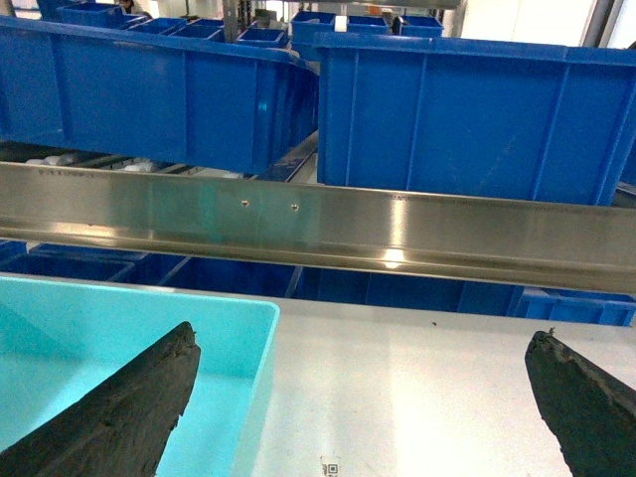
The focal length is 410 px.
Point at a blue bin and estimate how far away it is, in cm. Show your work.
Location: (504, 119)
Endpoints: (468, 195), (479, 41)
Span in pixels = √((479 − 468)² + (195 − 41)²) = 154 px
True span ≈ 15.2 cm
Depth = focal length × true span / span in pixels = 410 × 15.2 / 154 = 40.5 cm
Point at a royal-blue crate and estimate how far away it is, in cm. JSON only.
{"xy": [231, 129], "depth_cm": 57.9}
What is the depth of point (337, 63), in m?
0.407
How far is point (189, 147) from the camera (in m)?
0.598
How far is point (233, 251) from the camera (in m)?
0.476
